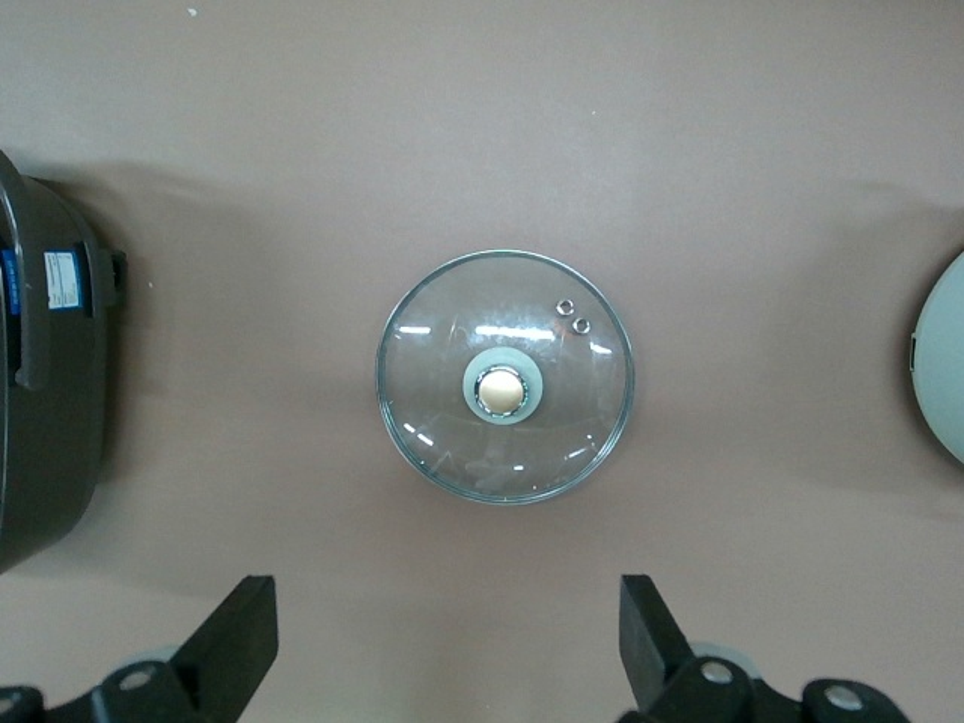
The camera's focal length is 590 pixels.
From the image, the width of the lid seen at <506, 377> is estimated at 9.5 inches.
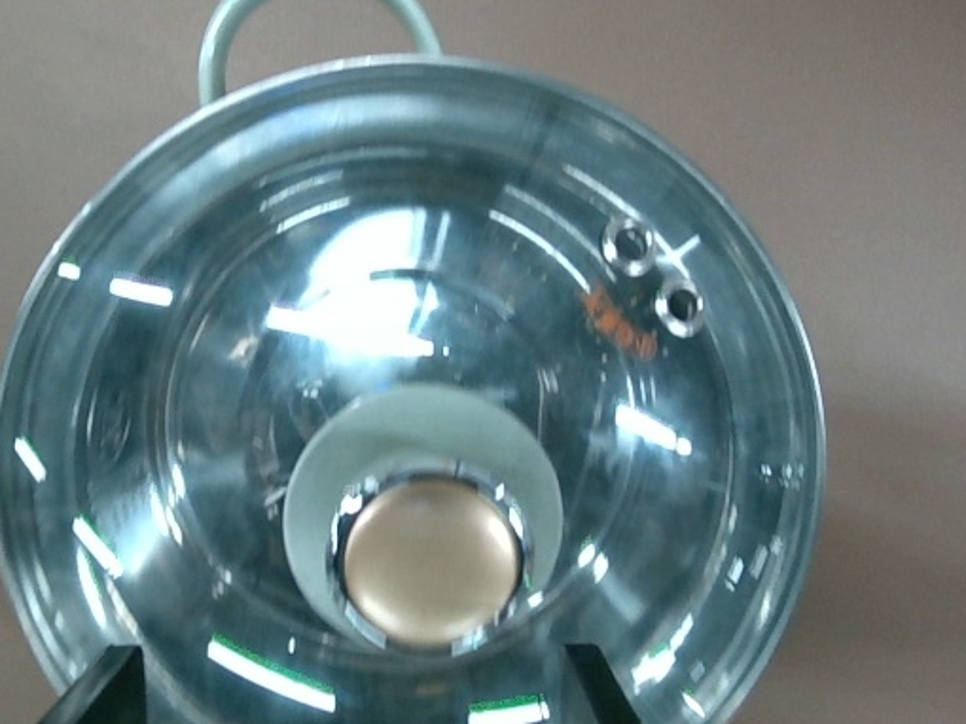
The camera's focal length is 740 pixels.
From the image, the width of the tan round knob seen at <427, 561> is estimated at 1.4 inches.
